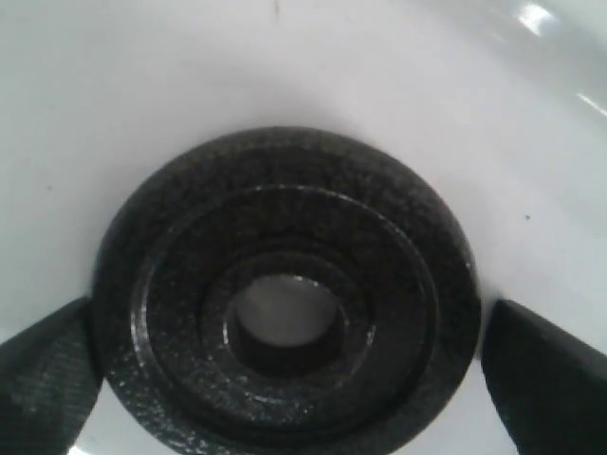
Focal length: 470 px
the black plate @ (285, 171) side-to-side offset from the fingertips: Left 3 mm.
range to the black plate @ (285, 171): 93 mm.
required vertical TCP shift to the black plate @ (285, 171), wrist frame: Up 46 mm.
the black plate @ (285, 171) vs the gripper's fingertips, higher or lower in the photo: Higher.
